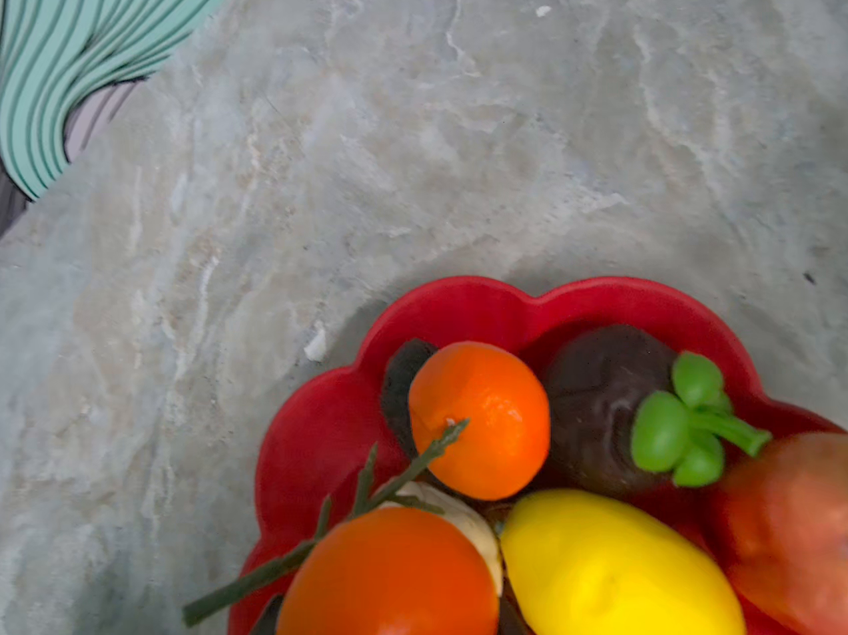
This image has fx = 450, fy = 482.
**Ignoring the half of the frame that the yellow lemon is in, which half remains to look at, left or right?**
left

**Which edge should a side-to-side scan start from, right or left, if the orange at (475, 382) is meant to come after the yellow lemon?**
right

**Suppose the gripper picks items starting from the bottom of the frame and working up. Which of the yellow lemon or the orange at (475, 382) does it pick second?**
the orange

